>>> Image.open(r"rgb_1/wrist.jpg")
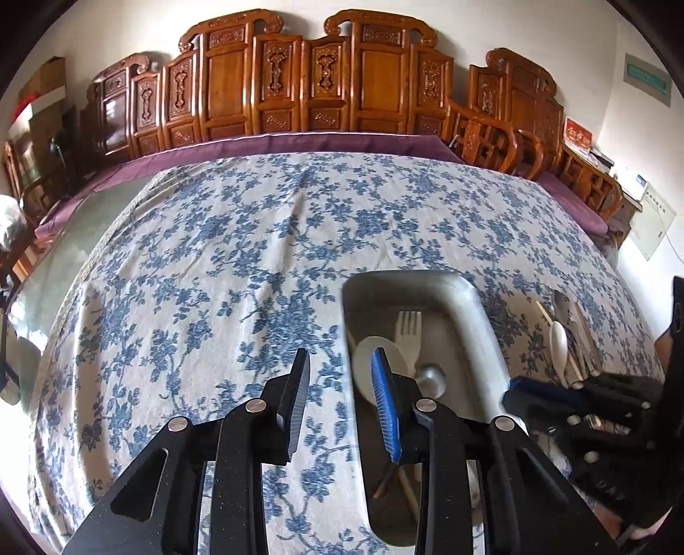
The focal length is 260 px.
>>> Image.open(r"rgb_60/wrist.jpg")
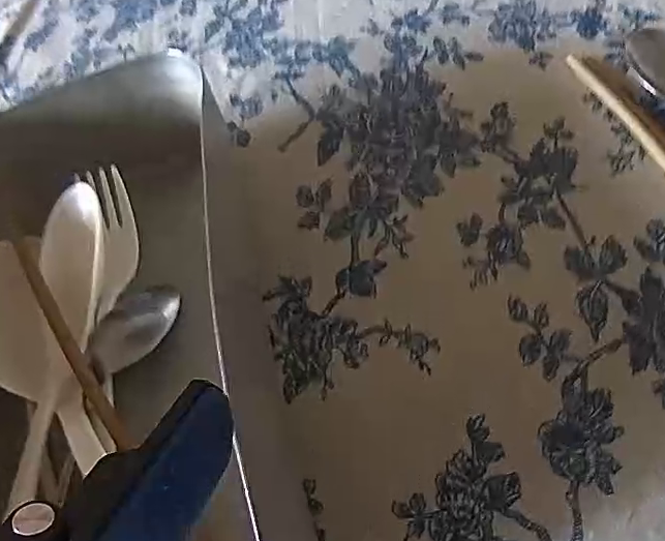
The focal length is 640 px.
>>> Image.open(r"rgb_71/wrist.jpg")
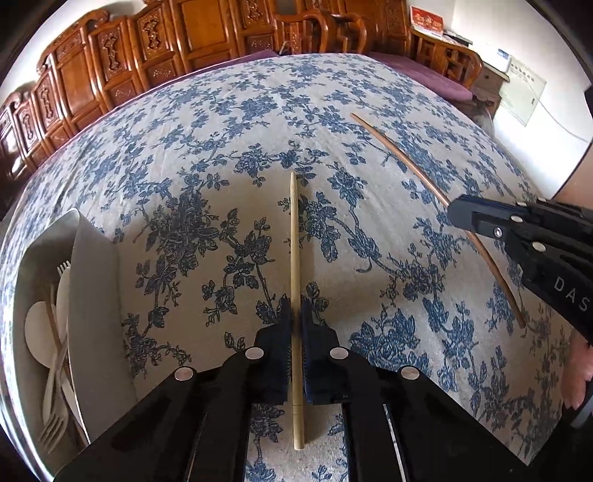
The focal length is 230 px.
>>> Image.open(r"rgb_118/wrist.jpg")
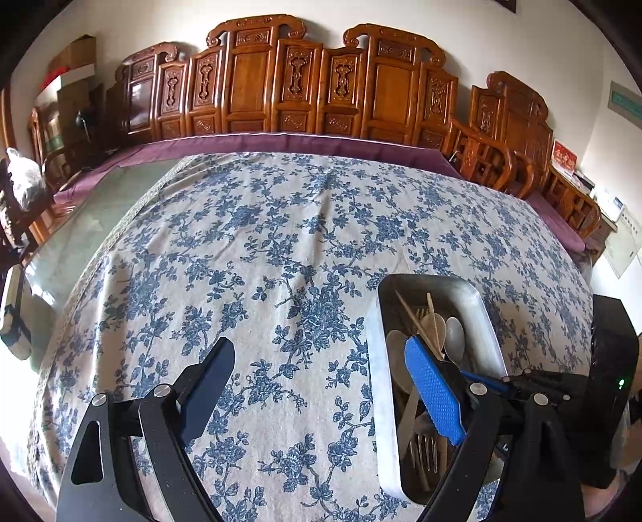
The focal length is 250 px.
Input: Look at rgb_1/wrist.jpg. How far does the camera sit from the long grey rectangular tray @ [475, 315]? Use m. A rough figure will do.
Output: 0.21 m
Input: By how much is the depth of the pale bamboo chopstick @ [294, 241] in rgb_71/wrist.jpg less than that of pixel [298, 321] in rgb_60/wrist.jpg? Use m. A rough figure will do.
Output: 0.07 m
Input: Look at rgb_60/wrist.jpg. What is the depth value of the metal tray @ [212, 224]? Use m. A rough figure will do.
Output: 0.18 m
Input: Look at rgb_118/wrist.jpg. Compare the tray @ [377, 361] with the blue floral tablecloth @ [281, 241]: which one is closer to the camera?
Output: the tray
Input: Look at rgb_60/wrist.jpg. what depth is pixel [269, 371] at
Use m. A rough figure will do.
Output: 0.20 m
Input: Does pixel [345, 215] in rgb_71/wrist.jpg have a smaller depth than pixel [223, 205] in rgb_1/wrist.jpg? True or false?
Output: true
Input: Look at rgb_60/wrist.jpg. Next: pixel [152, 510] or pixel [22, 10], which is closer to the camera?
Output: pixel [152, 510]
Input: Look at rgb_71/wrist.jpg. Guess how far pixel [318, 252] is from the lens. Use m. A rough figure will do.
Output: 0.15 m
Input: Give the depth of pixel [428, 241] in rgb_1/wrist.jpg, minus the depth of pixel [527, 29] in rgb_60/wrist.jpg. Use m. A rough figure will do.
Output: 0.07 m
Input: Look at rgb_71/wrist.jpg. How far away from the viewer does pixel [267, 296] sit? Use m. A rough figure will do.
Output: 0.13 m
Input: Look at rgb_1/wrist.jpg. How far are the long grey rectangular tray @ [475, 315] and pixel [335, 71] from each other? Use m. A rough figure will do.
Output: 1.17 m
